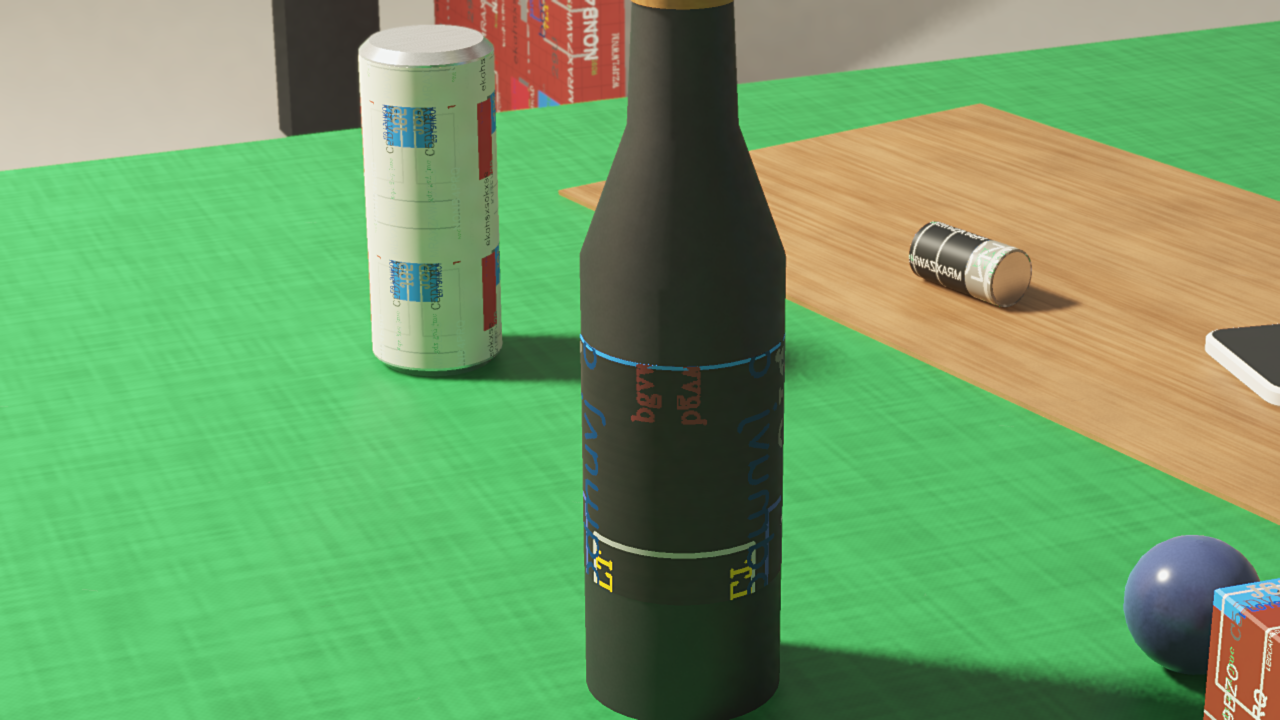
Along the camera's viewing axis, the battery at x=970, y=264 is 1.07 metres out.
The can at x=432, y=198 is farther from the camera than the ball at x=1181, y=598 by 0.23 metres.
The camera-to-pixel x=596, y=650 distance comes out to 0.76 metres.
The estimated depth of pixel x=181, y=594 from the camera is 0.83 metres.
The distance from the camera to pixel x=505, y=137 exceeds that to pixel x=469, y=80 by 0.36 metres.
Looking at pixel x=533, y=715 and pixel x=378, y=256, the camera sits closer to pixel x=533, y=715.
